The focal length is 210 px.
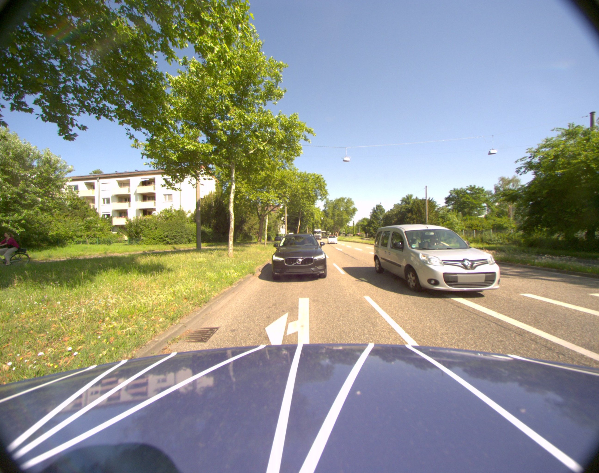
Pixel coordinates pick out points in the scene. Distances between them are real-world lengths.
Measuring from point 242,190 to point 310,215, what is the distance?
117ft

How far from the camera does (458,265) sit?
4742 millimetres

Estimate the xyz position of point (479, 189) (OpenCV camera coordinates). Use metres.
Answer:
(40.24, -11.08, 47.30)

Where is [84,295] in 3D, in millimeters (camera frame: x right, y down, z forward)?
(-5330, 1408, 5182)

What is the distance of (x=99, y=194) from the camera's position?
39.6 metres

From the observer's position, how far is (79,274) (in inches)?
308

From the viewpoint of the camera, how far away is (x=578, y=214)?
571 inches

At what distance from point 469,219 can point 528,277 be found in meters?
48.1

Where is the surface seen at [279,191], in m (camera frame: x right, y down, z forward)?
(-2.42, -5.34, 23.55)

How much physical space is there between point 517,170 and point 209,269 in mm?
25135

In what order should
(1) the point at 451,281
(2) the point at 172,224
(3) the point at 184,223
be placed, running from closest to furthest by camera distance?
1. (1) the point at 451,281
2. (2) the point at 172,224
3. (3) the point at 184,223

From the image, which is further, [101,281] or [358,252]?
[358,252]

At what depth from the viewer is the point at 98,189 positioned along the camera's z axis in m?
39.6

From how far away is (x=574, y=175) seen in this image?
12691mm

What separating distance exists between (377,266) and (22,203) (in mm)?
22306

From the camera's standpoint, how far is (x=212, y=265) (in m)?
10.7

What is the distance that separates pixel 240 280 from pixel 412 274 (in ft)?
17.4

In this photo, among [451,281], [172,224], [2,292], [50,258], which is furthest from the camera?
[172,224]

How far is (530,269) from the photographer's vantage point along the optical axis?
8081 millimetres

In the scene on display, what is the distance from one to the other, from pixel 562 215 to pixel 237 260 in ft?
71.7

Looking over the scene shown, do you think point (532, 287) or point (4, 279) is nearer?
point (532, 287)

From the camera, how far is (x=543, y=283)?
6.45 m

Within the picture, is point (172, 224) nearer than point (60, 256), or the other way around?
point (60, 256)
